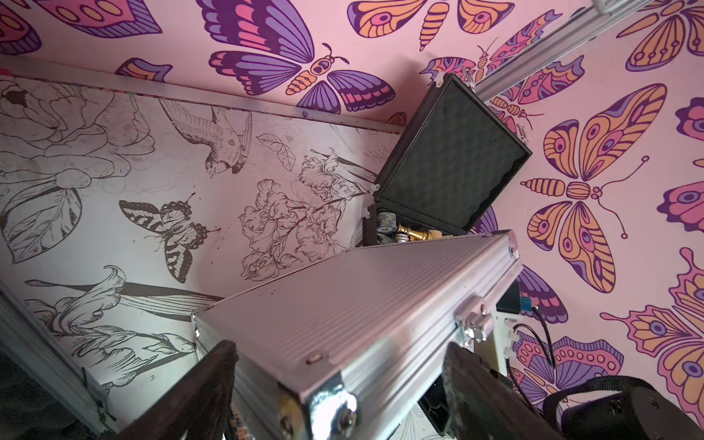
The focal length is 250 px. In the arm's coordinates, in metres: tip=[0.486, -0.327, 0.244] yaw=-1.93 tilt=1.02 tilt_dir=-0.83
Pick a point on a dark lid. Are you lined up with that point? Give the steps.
Dark lid: at (455, 158)
Going straight down, the gripper lands at: (341, 355)
Offset right in the image: about 0.328 m
Offset up in the image: about 0.272 m
Image right, in the arm's axes = (cos(yaw), sin(yaw)) = (cos(-1.93), sin(-1.93)) = (-0.352, -0.936)
Image up, in the arm's axes = (-sin(yaw), cos(yaw)) = (0.936, -0.352)
Move = offset right * image right + offset up * image up = 0.328 * (-0.352, -0.936) + 0.272 * (0.936, -0.352) = (0.139, -0.403) m
Goal = tip + move = (0.486, -0.327) + (0.139, -0.403) = (0.625, -0.730) m
Distance to move = sqrt(0.139^2 + (-0.403)^2) = 0.426 m
Lined up (within 0.02 m)? 0.426 >= 0.02, so no
